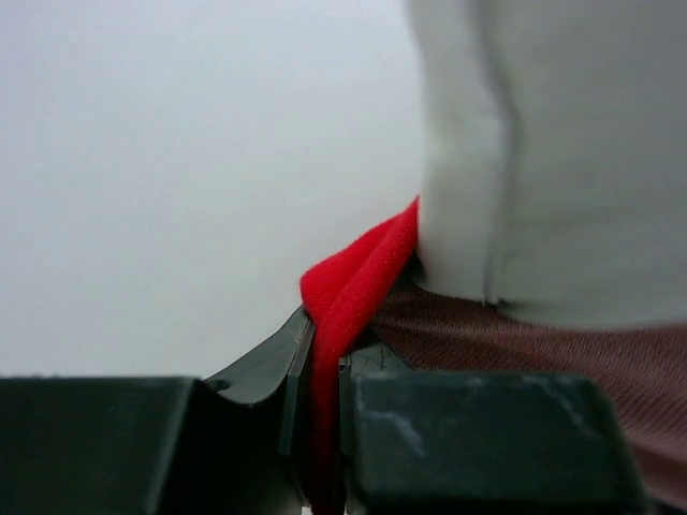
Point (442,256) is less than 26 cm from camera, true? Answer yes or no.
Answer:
Yes
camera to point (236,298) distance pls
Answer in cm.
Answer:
~55.8 cm
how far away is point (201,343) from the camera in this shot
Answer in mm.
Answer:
~538 mm
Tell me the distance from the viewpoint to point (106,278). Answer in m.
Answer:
~0.510 m
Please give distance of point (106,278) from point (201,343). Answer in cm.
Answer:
~14.0 cm
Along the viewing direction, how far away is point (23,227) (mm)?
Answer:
~487 mm
